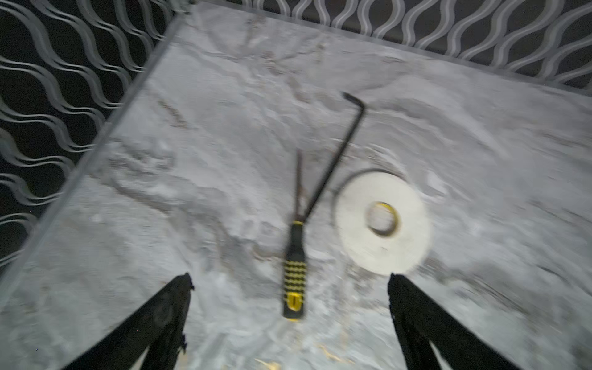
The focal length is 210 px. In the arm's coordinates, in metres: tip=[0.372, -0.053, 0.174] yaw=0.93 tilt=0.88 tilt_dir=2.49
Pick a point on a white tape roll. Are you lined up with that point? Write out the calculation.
White tape roll: at (389, 252)
Going straight down, the gripper lands at: (288, 280)
Offset right in the picture ≈ 0.121 m
Offset up in the picture ≈ 0.027 m
Picture right, in the arm's axes = (cos(yaw), sin(yaw)) = (cos(0.93), sin(0.93)) = (0.598, 0.802)
Picture up, in the arm's axes = (-sin(yaw), cos(yaw)) = (-0.802, 0.598)
Move = offset right × picture right + offset up × picture up = 0.121 × (0.598, 0.802) + 0.027 × (-0.802, 0.598) = (0.051, 0.113) m
New position = tip + move = (0.372, -0.053) + (0.051, 0.113) = (0.423, 0.060) m
Length of the move = √(0.051² + 0.113²) = 0.124 m
Lined up (within 0.02 m)? 0.124 ≥ 0.02, so no
